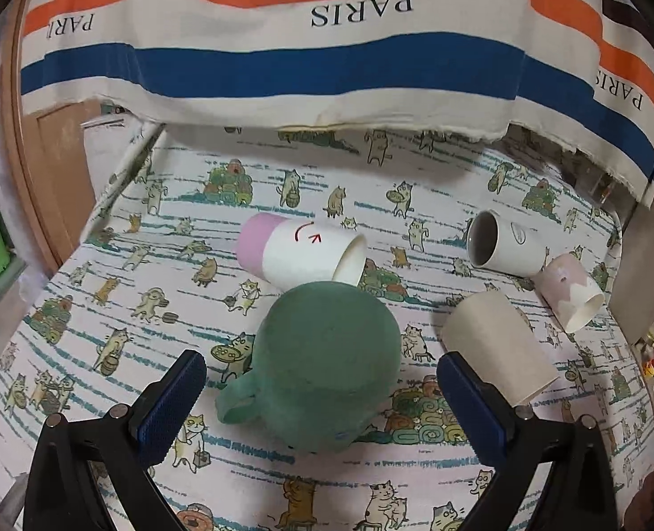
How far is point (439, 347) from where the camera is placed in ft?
0.80

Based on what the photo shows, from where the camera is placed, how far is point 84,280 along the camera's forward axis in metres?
0.23

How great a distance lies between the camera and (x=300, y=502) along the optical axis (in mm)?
128

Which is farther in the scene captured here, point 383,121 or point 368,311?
point 383,121

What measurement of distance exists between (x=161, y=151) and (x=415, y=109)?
0.33 metres

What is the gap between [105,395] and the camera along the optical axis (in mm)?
150

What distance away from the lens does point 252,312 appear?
248 mm

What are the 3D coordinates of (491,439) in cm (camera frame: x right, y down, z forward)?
(4.9, 5.1, 5.7)

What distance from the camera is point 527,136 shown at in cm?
41.8

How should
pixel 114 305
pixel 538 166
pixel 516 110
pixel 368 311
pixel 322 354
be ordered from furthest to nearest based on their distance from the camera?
pixel 538 166
pixel 516 110
pixel 114 305
pixel 368 311
pixel 322 354

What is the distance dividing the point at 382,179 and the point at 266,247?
0.692 feet

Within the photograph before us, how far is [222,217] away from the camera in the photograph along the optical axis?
1.193 feet

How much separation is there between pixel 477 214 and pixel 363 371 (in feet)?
1.19

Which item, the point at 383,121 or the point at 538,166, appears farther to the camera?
the point at 538,166

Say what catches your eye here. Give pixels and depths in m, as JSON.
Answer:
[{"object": "green mug", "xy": [324, 363], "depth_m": 0.121}, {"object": "white mug", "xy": [503, 247], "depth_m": 0.308}]

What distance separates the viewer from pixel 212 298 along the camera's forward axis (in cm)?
25.3

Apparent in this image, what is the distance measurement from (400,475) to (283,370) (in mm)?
129

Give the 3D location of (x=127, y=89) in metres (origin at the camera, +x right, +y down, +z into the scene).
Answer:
(-0.284, -0.259, 0.255)
